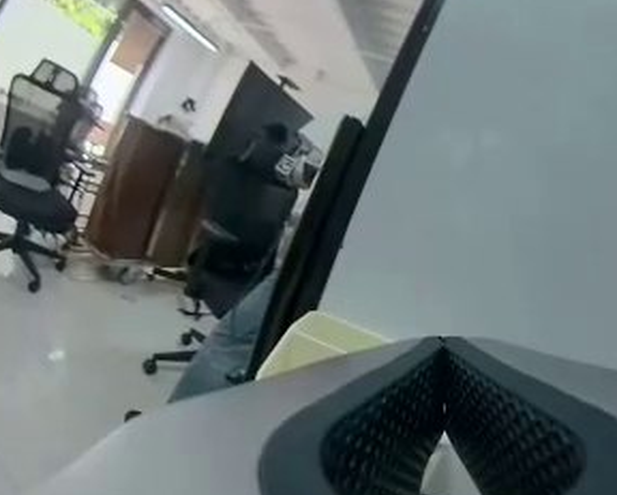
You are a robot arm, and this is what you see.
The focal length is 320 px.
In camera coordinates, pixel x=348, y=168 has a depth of 27 centimeters.
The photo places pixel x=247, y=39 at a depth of 417 centimeters.
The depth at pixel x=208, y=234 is 151 centimeters.
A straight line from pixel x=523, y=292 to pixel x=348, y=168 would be 19 centimeters long.
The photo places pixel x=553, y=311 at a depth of 22 centimeters.
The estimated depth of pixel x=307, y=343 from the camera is 24 centimeters.
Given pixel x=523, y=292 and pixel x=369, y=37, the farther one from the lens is pixel x=369, y=37.
